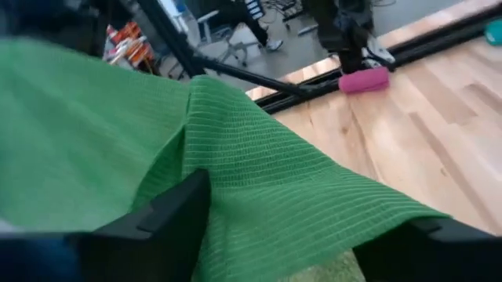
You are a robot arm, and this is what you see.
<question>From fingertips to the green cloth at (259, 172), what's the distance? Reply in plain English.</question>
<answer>Measured at the fingertips, my distance to the green cloth at (259, 172) is 0.5 inches.</answer>
